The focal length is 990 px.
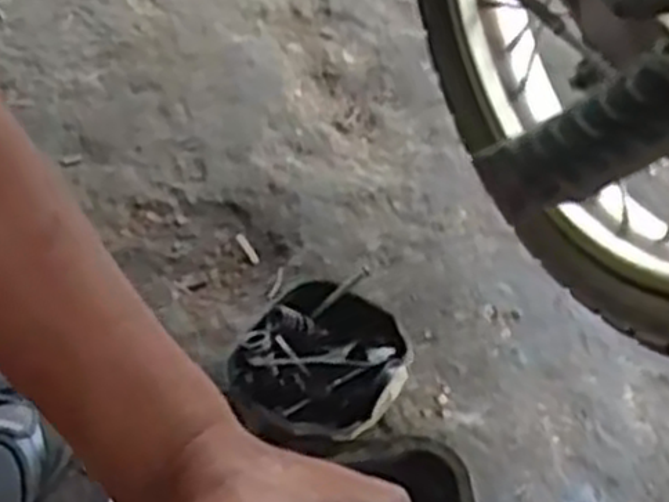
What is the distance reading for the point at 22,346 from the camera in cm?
34.8

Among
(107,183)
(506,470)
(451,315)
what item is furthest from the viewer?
(107,183)

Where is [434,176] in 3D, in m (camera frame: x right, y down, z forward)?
(0.092, -0.068, 0.912)

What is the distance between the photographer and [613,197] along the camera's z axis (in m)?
0.703

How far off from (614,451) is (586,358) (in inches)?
3.17

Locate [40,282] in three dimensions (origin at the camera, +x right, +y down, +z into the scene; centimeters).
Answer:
(-10.2, 1.1, 34.4)

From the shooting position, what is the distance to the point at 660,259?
2.087 feet

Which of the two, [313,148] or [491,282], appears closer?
[491,282]

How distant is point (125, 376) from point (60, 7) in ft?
2.490

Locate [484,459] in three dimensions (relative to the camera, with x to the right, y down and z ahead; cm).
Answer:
(11.2, 15.6, 73.5)

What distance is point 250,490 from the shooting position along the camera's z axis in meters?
0.342

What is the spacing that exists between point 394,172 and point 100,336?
592mm

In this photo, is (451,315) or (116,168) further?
(116,168)

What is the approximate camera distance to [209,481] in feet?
1.138

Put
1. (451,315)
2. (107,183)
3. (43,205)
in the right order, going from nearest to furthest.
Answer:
1. (43,205)
2. (451,315)
3. (107,183)

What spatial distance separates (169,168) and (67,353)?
1.854 feet

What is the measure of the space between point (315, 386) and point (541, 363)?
184mm

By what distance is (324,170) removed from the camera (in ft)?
3.025

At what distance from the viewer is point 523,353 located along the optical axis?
79.2 cm

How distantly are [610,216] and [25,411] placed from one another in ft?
1.423

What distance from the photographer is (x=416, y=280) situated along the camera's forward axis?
32.68 inches

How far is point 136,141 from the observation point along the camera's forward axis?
91.1 centimetres

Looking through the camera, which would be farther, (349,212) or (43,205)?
(349,212)
